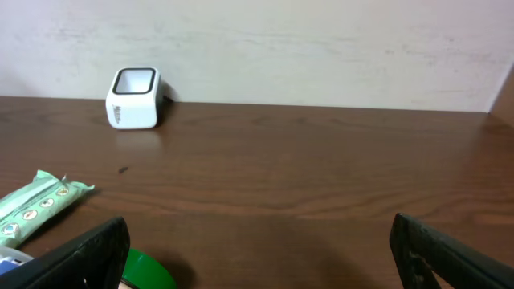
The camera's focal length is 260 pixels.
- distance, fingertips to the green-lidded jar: 13.9 cm
